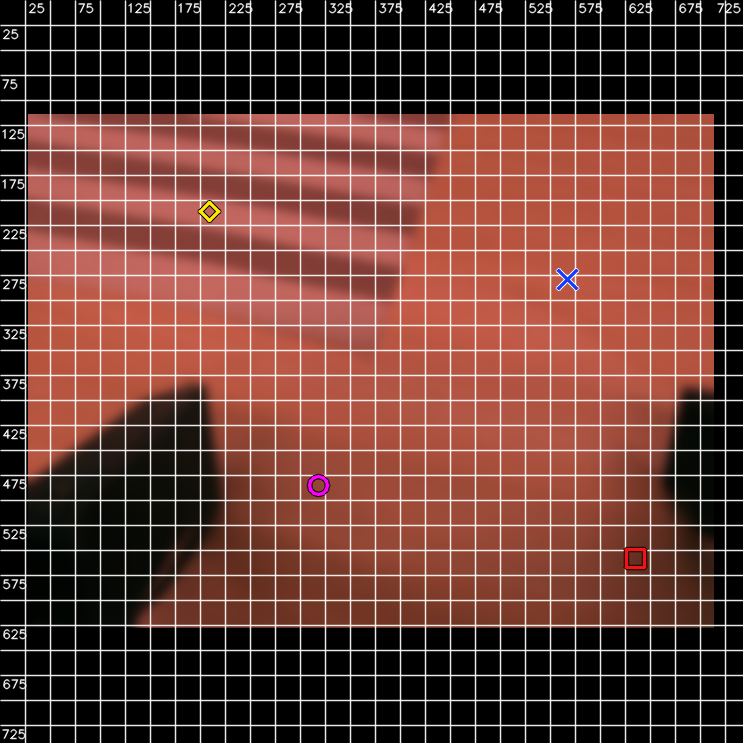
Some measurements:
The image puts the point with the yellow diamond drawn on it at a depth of 5.3 inches.
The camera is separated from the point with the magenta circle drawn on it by 3.9 inches.
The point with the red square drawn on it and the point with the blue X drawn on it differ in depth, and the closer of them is the point with the red square drawn on it.
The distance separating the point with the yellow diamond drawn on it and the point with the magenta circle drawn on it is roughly 3.4 inches.
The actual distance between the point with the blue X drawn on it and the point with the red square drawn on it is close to 2.7 inches.
